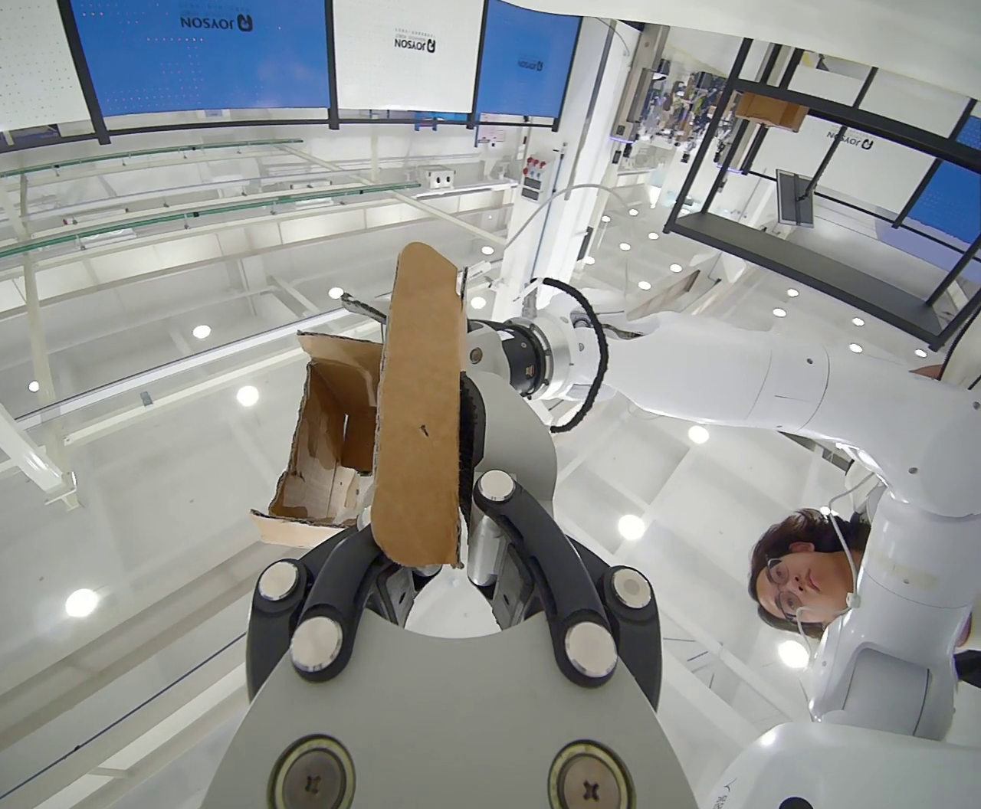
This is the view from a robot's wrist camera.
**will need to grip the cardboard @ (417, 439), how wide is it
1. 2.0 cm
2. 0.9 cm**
1

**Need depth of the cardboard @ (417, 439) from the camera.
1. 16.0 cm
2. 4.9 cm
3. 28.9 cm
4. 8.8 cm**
4

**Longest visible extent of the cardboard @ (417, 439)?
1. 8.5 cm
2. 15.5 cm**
1

